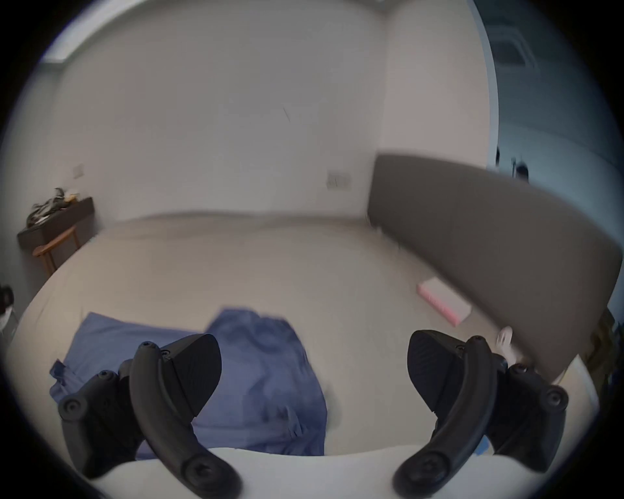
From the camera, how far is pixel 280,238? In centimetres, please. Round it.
Pixel 280,238 sits 89 centimeters from the camera.
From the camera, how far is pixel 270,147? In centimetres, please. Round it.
Pixel 270,147 sits 103 centimeters from the camera.
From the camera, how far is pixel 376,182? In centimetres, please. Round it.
Pixel 376,182 sits 121 centimeters from the camera.
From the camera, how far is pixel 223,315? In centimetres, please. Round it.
Pixel 223,315 sits 37 centimeters from the camera.
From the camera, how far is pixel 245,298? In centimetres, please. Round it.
Pixel 245,298 sits 50 centimeters from the camera.
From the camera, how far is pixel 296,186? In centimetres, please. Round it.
Pixel 296,186 sits 119 centimeters from the camera.
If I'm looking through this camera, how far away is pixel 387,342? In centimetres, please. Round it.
The image puts pixel 387,342 at a depth of 41 centimeters.
